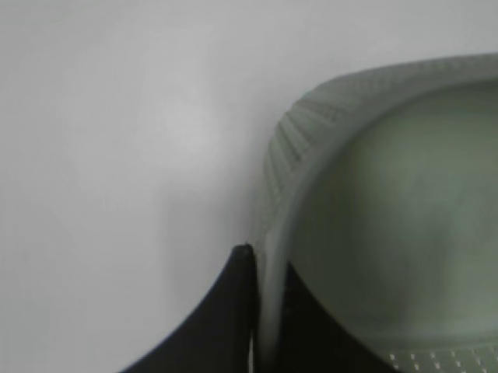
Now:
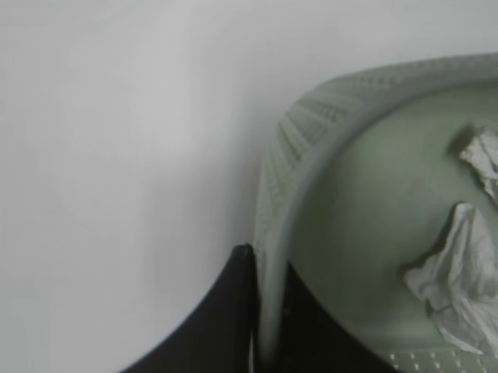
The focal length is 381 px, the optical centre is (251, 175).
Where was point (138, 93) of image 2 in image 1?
[91, 132]
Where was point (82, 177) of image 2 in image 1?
[47, 217]
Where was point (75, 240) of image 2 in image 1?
[47, 279]
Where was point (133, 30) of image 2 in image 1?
[80, 74]
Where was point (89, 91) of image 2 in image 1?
[46, 135]
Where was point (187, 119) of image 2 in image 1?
[140, 150]
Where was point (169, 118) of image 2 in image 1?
[122, 151]
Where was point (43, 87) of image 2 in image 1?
[3, 137]
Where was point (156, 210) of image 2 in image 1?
[121, 241]
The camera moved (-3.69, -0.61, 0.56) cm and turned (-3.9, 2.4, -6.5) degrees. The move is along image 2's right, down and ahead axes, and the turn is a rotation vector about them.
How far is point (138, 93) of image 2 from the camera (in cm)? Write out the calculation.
In image 1: (91, 132)
Lens distortion: small
Corrected for the turn = (91, 132) rotated by (3.9, -2.4, 6.5) degrees = (77, 85)
Parallax in x = 77 - 138 = -61 px
Pixels from centre = 77 - 251 = -174 px
Depth = (focal length × move right - pixels from centre × move ahead) / parallax = (381 × (-3.69) - (-174) × 0.56) / (-61) = (-1405.89 - (-97.44)) / (-61) = -1308.45 / (-61) = 21.4 cm
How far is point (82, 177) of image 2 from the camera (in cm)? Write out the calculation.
In image 1: (47, 217)
Lens distortion: small
Corrected for the turn = (47, 217) rotated by (3.9, -2.4, 6.5) degrees = (25, 167)
Parallax in x = 25 - 82 = -57 px
Pixels from centre = 25 - 251 = -226 px
Depth = (focal length × move right - pixels from centre × move ahead) / parallax = (381 × (-3.69) - (-226) × 0.56) / (-57) = (-1405.89 - (-126.56)) / (-57) = -1279.33 / (-57) = 22.4 cm
